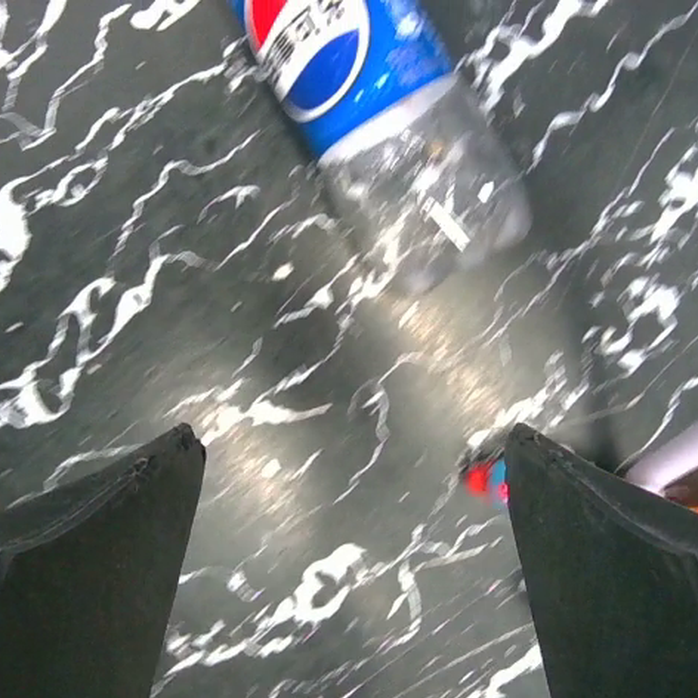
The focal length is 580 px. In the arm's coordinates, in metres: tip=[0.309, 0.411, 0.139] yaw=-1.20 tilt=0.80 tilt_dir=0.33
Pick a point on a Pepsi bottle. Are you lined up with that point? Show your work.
Pepsi bottle: pixel (423, 181)
Spot straight below the gripper: (343, 386)
Gap right in the image ≈ 0.029 m
Gap up in the image ≈ 0.082 m
Image right, in the arm's axes = (cos(yaw), sin(yaw)) = (cos(-1.20), sin(-1.20)) = (0.362, -0.932)
Image up, in the arm's axes = (-sin(yaw), cos(yaw)) = (0.932, 0.362)
Move = gap right × image right + gap up × image up = 0.029 × (0.362, -0.932) + 0.082 × (0.932, 0.362) = (0.087, 0.003) m
Target = tip + move = (0.309, 0.411) + (0.087, 0.003) = (0.396, 0.414) m
Length of the move = √(0.087² + 0.003²) = 0.087 m
Lined up (within 0.02 m)? 0.087 ≥ 0.02, so no
